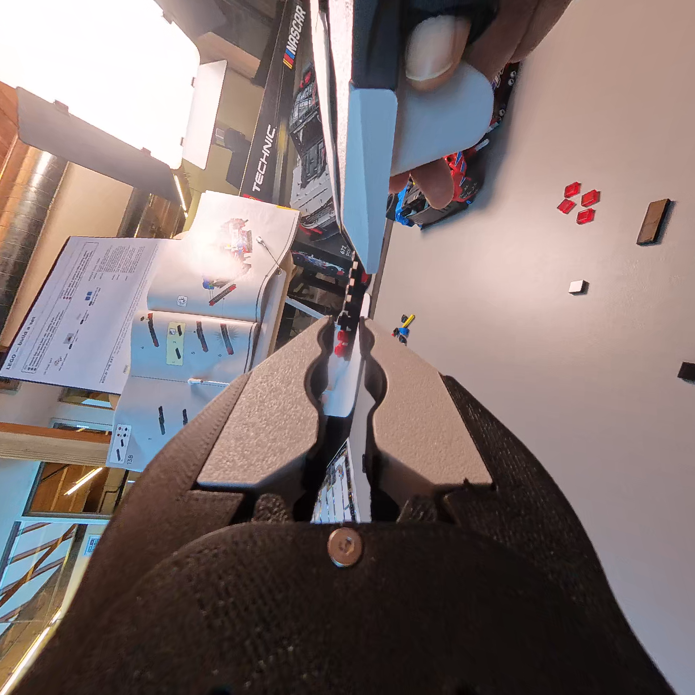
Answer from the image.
farther from lens, the surface at <423, 307> or the surface at <451, 622>: The surface at <423, 307>.
farther from lens, the surface at <544, 227> or the surface at <347, 383>: The surface at <347, 383>.
farther from lens, the surface at <470, 449> or the surface at <138, 352>: The surface at <138, 352>.
the surface at <97, 25> depth (from camera): 39.5 cm.
distance the surface at <97, 25> to the surface at <451, 622>: 68.9 cm.
the surface at <544, 227> → the surface at <347, 383> length: 35.5 cm.
